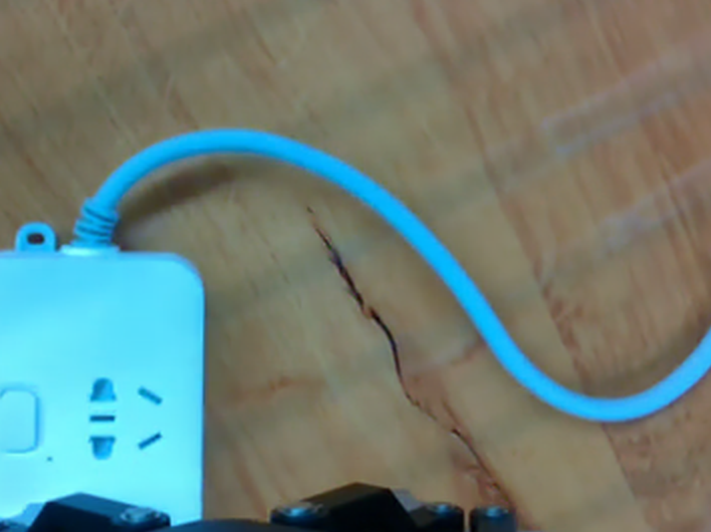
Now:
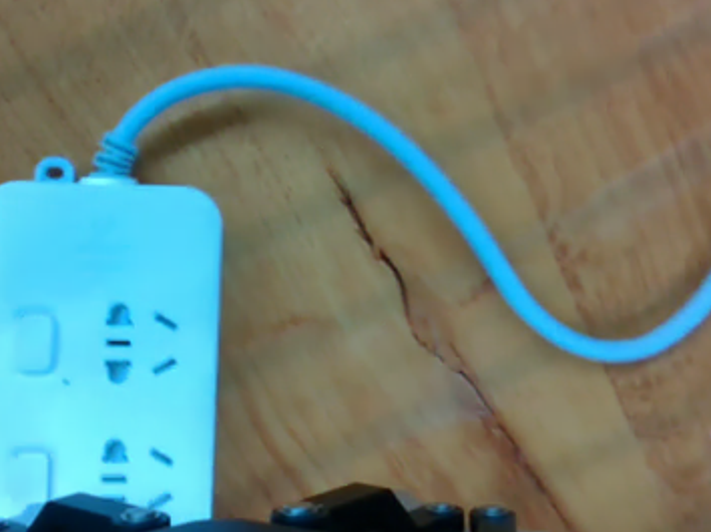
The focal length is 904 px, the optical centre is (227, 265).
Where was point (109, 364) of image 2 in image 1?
[93, 440]
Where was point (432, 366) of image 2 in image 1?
[424, 425]
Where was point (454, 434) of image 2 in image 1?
[447, 493]
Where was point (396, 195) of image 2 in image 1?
[385, 253]
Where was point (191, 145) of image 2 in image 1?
[175, 206]
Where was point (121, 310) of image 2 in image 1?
[104, 385]
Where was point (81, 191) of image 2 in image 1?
[61, 262]
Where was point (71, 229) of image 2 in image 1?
[50, 303]
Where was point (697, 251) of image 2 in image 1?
[697, 305]
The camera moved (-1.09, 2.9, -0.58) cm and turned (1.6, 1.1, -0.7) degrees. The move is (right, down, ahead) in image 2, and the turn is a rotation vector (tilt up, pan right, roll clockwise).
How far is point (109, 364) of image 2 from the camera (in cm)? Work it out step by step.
Match in image 1: (93, 440)
Lens distortion: small
Without the rotation = (93, 440) rotated by (-1.6, -1.1, 0.7) degrees = (72, 465)
Parallax in y = 465 - 364 = 101 px
Pixels from centre = 465 - 265 = 200 px
Depth = (focal length × move down - pixels from centre × move ahead) / parallax = (904 × 2.9 - 200 × (-0.58)) / 101 = (2621.6 - (-116)) / 101 = 2737.6 / 101 = 27.1 cm
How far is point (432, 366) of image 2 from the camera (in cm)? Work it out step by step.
Match in image 1: (424, 425)
Lens distortion: small
Without the rotation = (424, 425) rotated by (-1.6, -1.1, 0.7) degrees = (405, 453)
Parallax in y = 453 - 366 = 87 px
Pixels from centre = 453 - 265 = 188 px
Depth = (focal length × move down - pixels from centre × move ahead) / parallax = (904 × 2.9 - 188 × (-0.58)) / 87 = (2621.6 - (-109.04)) / 87 = 2730.64 / 87 = 31.4 cm
